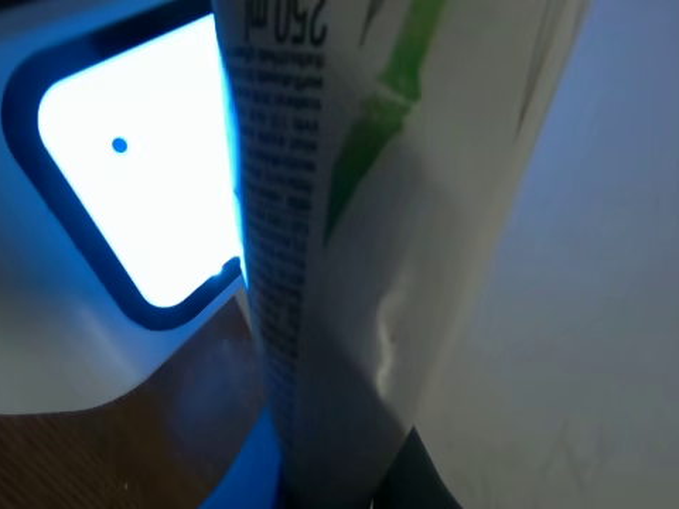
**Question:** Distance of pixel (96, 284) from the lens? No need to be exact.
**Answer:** approx. 11 centimetres

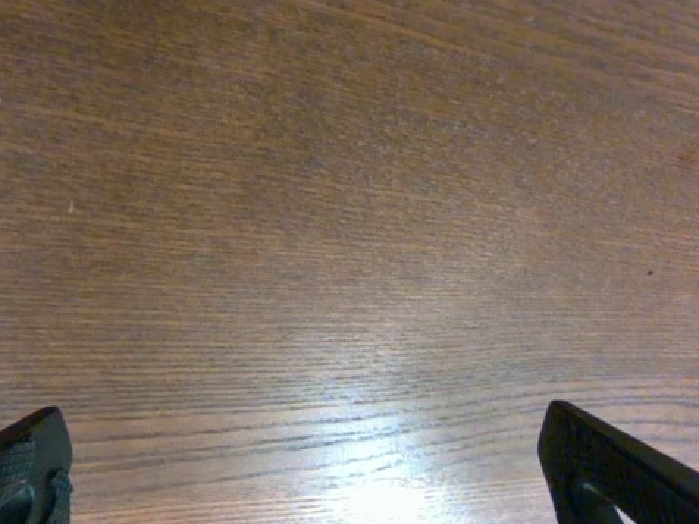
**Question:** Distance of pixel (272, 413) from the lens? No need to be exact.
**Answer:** approx. 18 centimetres

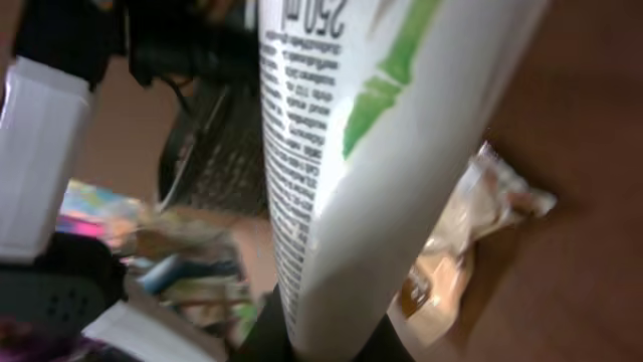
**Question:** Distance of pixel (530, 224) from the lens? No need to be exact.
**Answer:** approx. 36 centimetres

